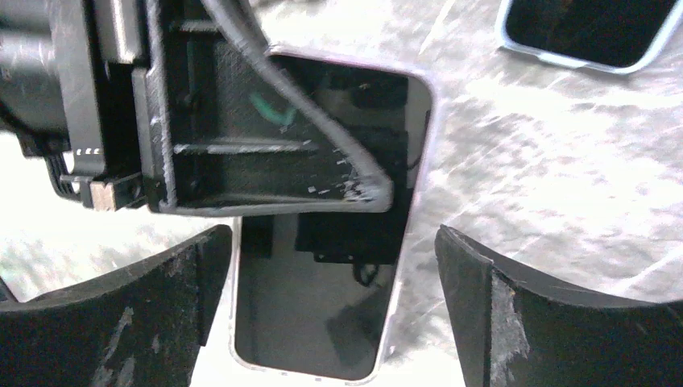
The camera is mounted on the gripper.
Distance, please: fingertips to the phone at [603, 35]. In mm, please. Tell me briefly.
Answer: The gap between the jaw tips and the phone at [603, 35] is about 167 millimetres.
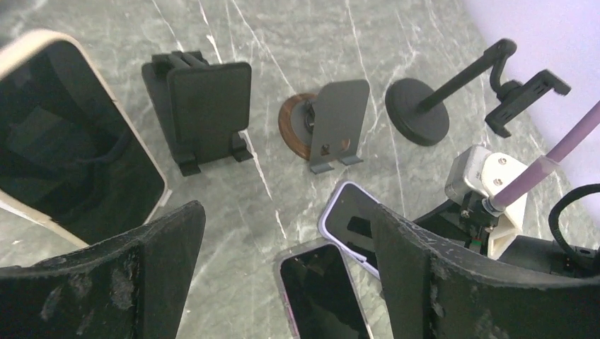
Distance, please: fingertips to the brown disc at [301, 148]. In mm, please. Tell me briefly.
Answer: The gap between the jaw tips and the brown disc at [301, 148] is about 206 millimetres.
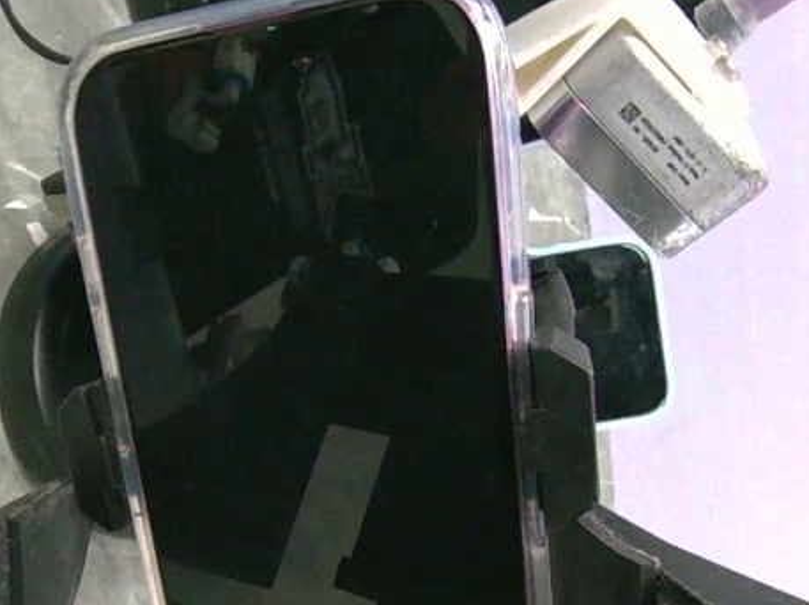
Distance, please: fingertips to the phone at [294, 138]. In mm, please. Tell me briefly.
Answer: The gap between the jaw tips and the phone at [294, 138] is about 69 millimetres.
